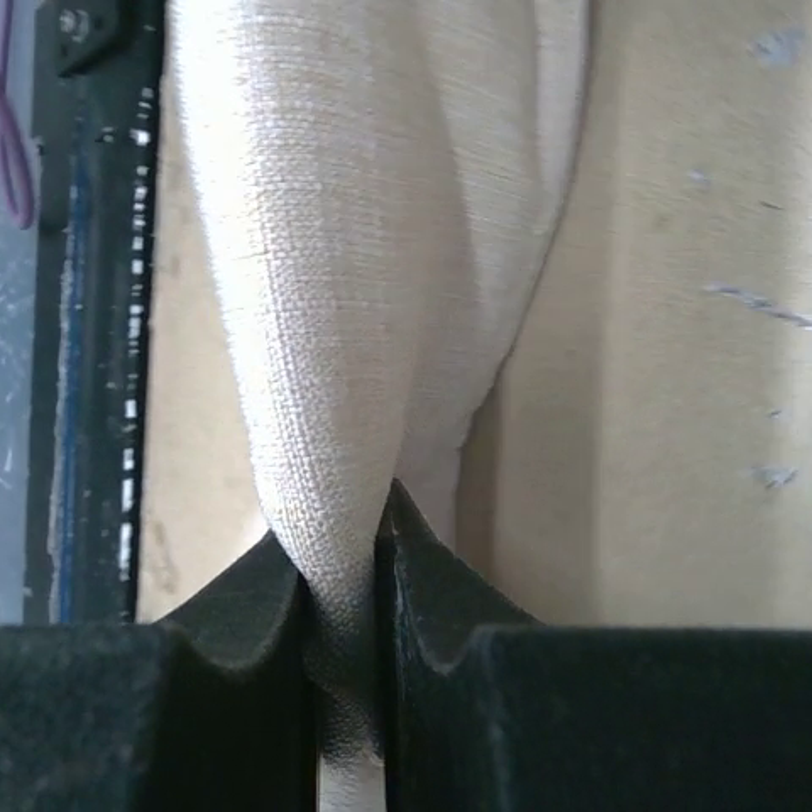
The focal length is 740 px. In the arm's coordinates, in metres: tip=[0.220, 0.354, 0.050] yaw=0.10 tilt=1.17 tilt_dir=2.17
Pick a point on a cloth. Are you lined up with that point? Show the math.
Cloth: pixel (383, 110)
Where the gripper would land if it went straight down: (458, 487)
Error right in the image ≈ 0.041 m (as if seen from straight overhead; perspective puts the point's pixel left of the landing spot)
Error up in the image ≈ 0.056 m
Image right, in the arm's axes = (cos(yaw), sin(yaw)) = (cos(0.10), sin(0.10)) = (0.995, 0.100)
Image up, in the arm's axes = (-sin(yaw), cos(yaw)) = (-0.100, 0.995)
Move = error right × image right + error up × image up = 0.041 × (0.995, 0.100) + 0.056 × (-0.100, 0.995) = (0.035, 0.060) m
Target = tip + move = (0.220, 0.354) + (0.035, 0.060) = (0.255, 0.414) m
Distance to move = √(0.035² + 0.060²) = 0.069 m
Lined up (within 0.02 m)? 0.069 ≥ 0.02, so no
